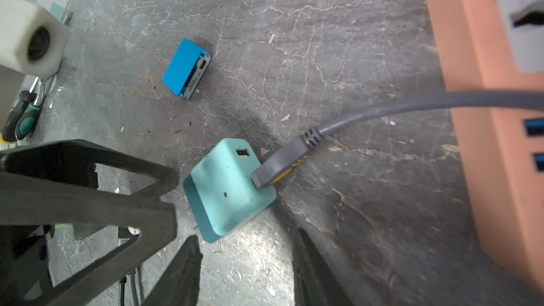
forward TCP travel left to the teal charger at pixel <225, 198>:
0.022 meters
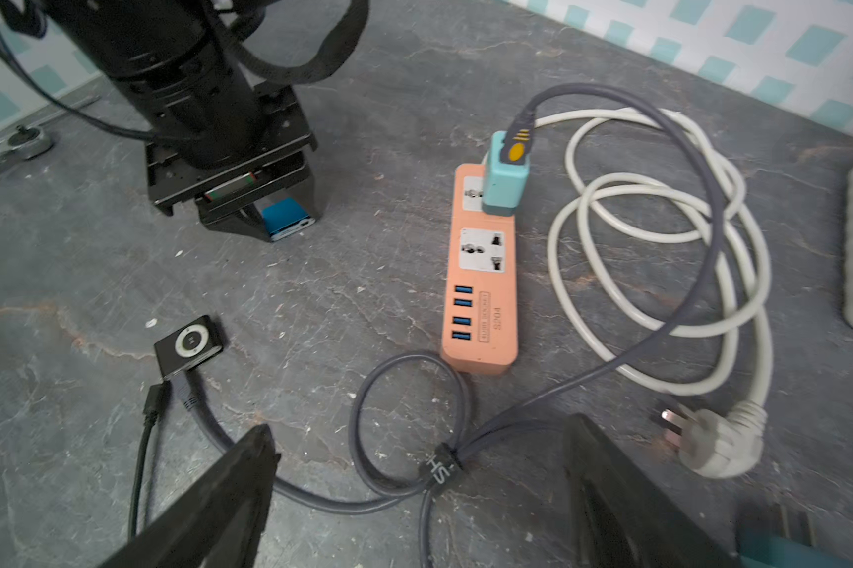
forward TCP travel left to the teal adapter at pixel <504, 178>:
0.166 meters
